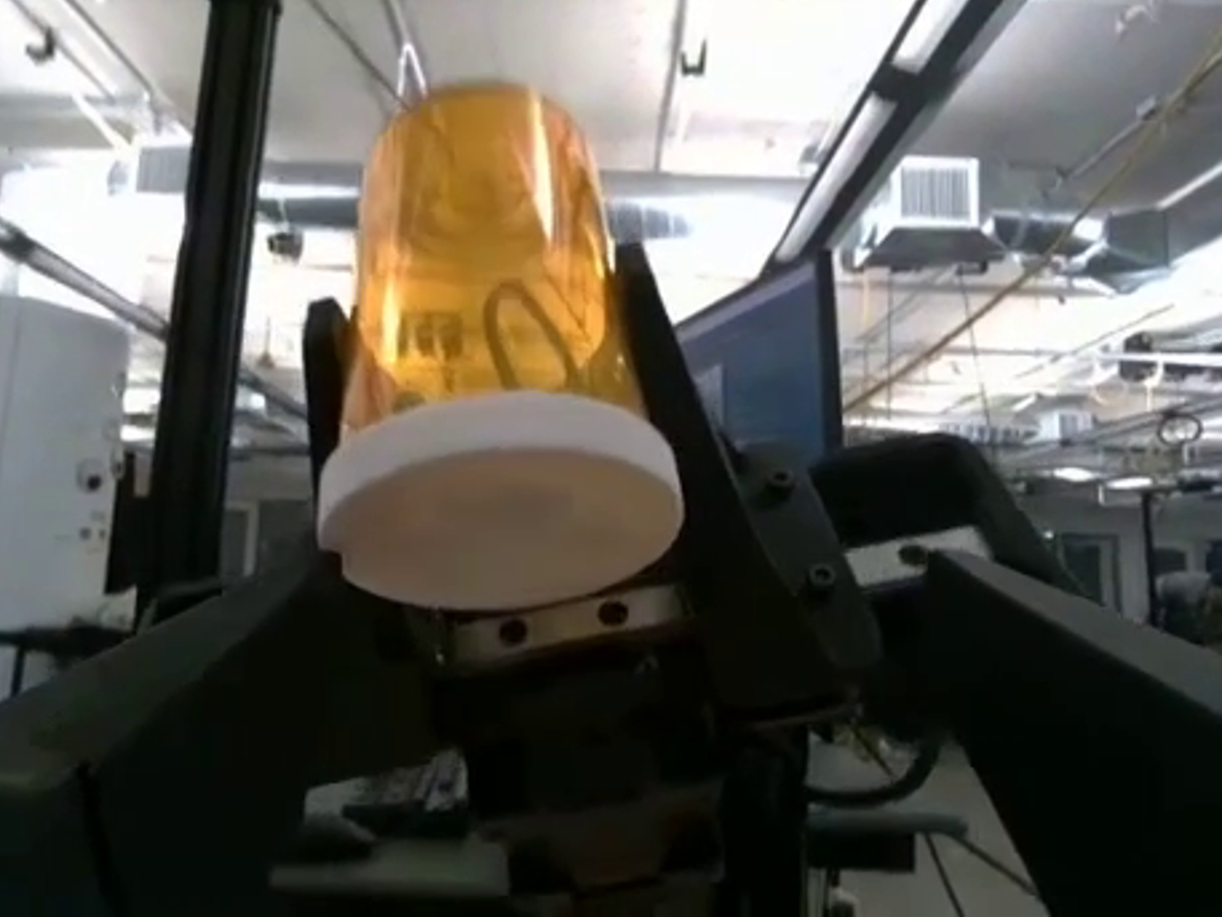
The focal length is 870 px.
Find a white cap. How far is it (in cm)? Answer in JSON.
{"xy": [498, 501], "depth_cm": 9.8}
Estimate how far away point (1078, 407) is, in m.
5.22
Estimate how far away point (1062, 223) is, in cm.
364.4
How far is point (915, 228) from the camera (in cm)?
342.4
